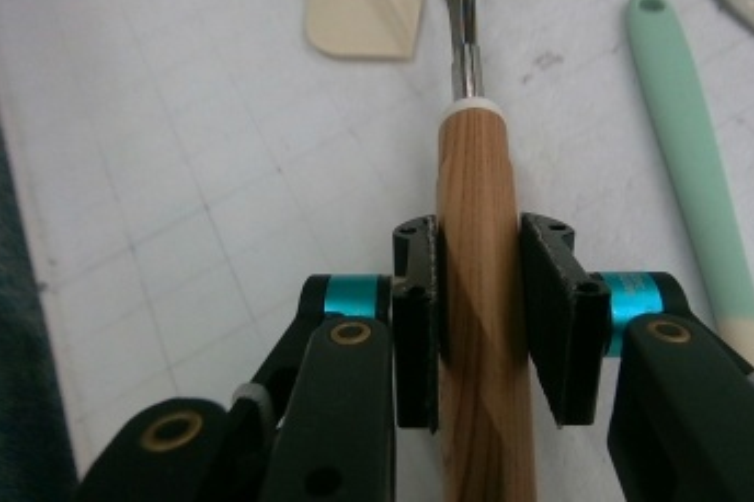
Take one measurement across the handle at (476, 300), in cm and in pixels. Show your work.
Real size ≈ 1.3 cm
Edges: (447, 302), (519, 299)
Size in pixels = √((519 - 447)² + (302 - 299)²) = 72 px
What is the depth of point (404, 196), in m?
0.134
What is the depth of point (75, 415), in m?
0.118
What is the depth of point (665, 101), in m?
0.133
